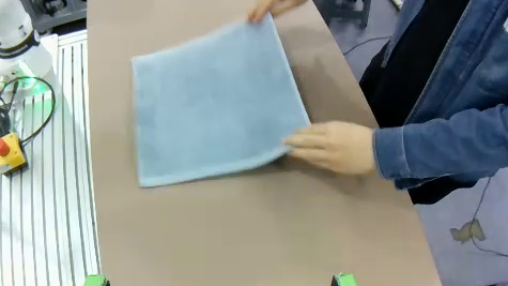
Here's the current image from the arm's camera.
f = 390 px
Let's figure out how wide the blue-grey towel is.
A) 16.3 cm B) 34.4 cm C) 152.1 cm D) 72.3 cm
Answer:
B
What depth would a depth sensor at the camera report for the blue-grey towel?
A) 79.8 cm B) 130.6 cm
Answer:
A
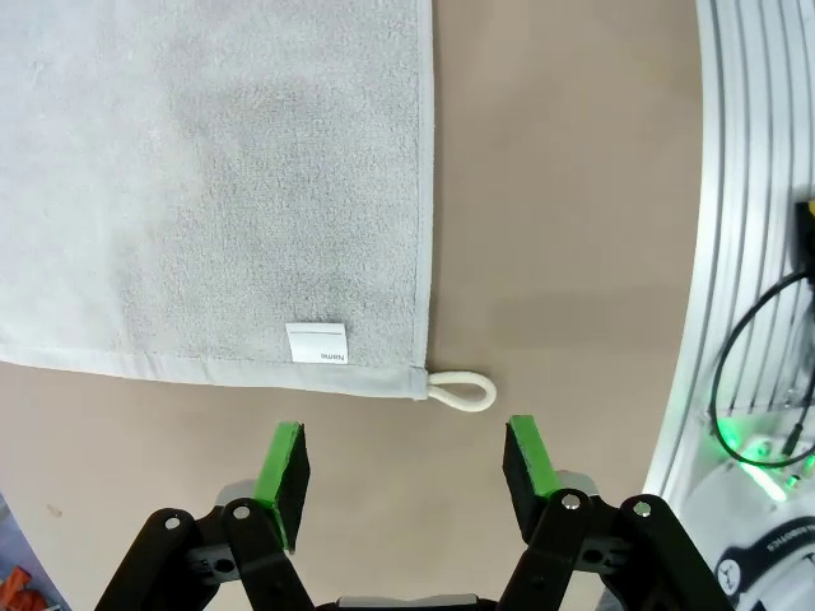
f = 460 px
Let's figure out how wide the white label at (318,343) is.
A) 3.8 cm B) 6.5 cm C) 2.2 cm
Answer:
C
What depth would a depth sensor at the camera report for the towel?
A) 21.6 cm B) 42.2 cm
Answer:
A
